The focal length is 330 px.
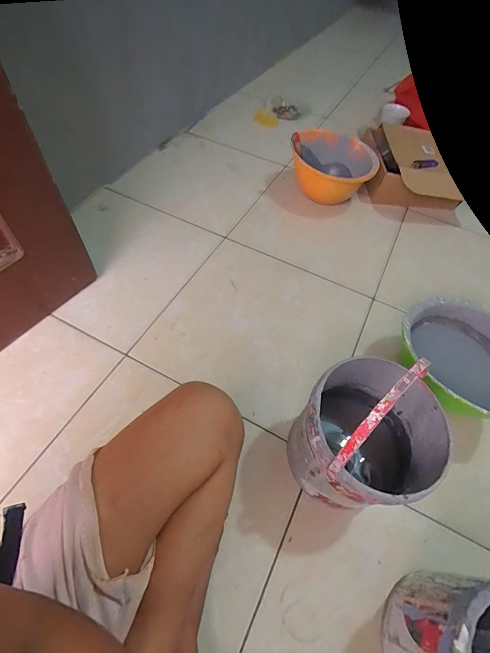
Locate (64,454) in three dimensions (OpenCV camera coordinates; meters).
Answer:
(-0.304, 0.216, 0.546)

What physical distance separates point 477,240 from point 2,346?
4.003 feet

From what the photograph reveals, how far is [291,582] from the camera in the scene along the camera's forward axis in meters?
0.465

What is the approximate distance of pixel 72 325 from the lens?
68.0cm

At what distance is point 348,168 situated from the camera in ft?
3.309

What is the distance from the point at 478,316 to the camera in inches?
24.47

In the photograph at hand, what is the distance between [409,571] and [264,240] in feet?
2.485

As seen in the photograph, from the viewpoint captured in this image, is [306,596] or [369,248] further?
[369,248]

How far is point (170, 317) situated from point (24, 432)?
32.7 cm

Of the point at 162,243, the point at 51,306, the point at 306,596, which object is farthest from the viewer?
the point at 162,243

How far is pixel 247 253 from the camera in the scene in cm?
85.7

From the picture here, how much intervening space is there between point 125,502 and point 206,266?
0.565 m

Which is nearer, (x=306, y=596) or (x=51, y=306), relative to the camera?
(x=306, y=596)

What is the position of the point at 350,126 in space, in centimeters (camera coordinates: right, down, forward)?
(49.9, -94.7, 153.5)

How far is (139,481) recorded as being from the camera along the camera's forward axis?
0.355 meters

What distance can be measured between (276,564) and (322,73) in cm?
174.3

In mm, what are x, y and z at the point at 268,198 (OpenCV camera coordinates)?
(72, -400, 1015)

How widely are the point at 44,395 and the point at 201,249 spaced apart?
1.549ft

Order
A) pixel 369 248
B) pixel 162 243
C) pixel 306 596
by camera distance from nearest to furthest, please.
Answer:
pixel 306 596 < pixel 162 243 < pixel 369 248

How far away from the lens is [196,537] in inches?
14.26

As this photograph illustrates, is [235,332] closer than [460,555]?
No

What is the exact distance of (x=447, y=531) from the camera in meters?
0.513

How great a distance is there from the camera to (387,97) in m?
1.528
